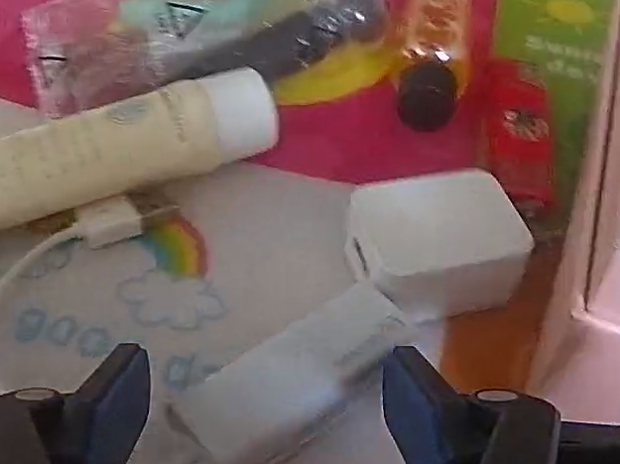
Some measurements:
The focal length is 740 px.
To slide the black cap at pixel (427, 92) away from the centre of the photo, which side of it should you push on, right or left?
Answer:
left
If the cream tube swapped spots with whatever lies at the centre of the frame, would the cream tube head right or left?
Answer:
right
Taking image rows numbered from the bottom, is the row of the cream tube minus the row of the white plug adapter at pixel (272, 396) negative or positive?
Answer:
positive
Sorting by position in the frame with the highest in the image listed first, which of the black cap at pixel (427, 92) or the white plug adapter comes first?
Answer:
the black cap
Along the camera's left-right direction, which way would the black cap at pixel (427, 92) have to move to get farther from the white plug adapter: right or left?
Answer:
right
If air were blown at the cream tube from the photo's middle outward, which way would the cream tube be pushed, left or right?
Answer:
left
